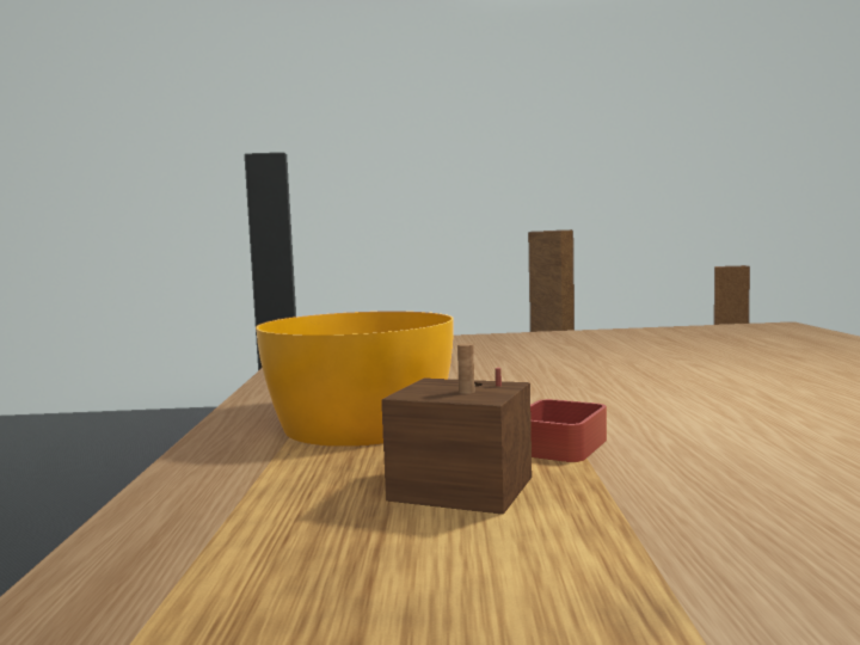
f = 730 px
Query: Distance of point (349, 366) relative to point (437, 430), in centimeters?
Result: 15
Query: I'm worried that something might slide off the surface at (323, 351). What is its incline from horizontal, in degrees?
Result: 86
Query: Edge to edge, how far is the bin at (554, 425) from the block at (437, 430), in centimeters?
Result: 4
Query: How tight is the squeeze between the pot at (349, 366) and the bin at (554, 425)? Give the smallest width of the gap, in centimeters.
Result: 8
